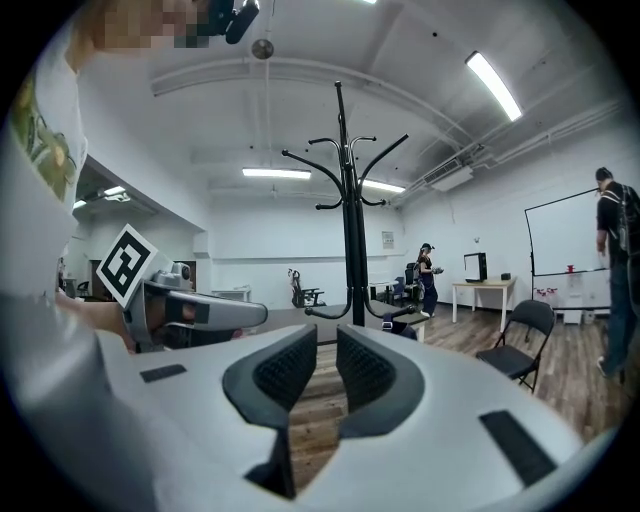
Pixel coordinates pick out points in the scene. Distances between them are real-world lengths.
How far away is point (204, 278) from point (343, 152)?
4231 mm

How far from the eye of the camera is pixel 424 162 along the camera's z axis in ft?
9.617

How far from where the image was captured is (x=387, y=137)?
2.376 metres

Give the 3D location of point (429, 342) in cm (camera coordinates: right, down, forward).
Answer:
(152.3, 130.1, 168.6)

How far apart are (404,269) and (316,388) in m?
4.627

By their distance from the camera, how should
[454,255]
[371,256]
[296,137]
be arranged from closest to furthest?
[296,137] → [454,255] → [371,256]

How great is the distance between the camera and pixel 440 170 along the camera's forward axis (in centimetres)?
254.4

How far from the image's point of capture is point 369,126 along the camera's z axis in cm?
217.0

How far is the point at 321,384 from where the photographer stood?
1.229m

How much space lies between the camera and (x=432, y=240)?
372.7 cm

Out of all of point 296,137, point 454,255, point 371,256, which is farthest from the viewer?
point 371,256

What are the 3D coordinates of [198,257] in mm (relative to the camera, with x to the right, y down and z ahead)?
(-3182, 157, 3223)

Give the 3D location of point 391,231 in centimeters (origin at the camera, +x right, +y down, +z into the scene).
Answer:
(231.6, -67.0, 478.2)

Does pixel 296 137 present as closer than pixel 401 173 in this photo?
Yes

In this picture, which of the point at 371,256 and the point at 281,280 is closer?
the point at 281,280

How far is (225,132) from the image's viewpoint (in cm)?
200.7

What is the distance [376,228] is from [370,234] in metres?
0.329

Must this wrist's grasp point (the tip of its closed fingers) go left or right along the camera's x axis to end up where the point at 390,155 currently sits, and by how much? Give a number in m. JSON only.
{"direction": "right", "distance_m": 1.525}

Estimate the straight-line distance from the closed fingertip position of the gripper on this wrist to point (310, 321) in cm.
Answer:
113.5

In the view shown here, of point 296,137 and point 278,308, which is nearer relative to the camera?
point 296,137

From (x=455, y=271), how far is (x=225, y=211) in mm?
6034

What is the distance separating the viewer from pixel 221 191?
3.386 m

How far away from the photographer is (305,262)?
3.906 meters

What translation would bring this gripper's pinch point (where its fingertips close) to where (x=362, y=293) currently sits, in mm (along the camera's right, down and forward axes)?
(111, 57, 273)

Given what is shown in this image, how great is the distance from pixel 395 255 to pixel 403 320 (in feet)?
13.649

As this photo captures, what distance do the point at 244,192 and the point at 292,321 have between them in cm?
376.4

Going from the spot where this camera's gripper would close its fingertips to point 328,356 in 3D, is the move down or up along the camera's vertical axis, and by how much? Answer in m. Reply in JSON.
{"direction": "down", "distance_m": 1.353}
